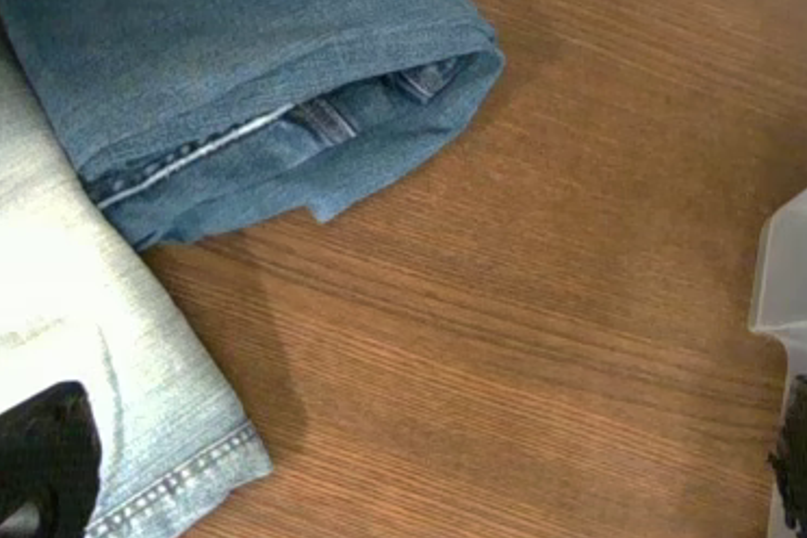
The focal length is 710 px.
From the end effector fingertips to the grey garment at (x=257, y=50) it is 227 millimetres.
